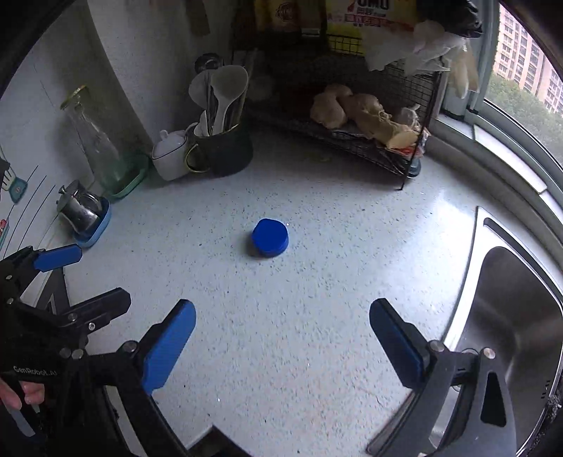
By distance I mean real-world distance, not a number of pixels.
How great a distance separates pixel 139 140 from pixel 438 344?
52.8cm

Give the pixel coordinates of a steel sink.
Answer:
[510, 316]

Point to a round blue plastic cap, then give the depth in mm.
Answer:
[270,238], 250 mm

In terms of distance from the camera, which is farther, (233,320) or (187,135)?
(187,135)

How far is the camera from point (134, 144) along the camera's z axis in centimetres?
33.2

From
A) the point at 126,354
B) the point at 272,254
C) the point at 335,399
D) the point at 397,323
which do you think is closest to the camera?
the point at 126,354

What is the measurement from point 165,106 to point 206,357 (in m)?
0.419

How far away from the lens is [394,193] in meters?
0.288

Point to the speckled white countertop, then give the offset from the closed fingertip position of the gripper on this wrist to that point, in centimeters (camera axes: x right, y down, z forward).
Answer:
(317, 274), offset (3.7, 0.5, 11.6)

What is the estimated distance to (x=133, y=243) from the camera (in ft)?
0.973

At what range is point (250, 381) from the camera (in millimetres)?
193

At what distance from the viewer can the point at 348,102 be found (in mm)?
266

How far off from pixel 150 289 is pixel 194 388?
0.488 ft

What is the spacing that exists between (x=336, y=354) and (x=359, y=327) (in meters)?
0.039

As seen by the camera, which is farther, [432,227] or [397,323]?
[432,227]

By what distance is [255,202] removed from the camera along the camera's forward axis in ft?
1.002

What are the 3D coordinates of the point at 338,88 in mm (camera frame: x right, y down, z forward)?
(85, -238, 269)

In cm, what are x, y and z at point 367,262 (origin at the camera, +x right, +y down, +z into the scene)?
(10.1, 2.8, 24.5)

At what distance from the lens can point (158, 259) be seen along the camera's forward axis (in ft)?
0.910

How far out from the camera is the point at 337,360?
0.196 meters
